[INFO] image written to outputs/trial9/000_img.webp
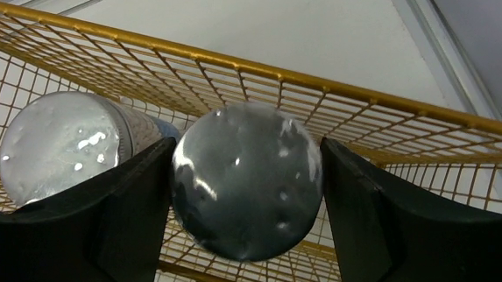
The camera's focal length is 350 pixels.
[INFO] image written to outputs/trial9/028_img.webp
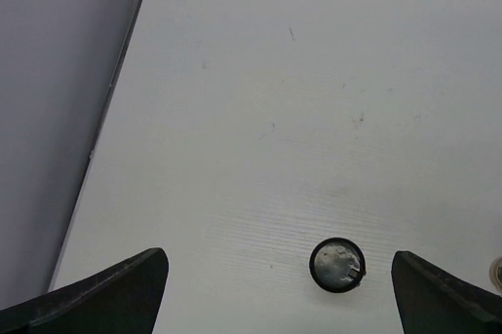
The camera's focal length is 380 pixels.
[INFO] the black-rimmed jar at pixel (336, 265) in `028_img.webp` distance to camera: 273mm
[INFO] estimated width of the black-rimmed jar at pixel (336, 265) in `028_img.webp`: 40mm
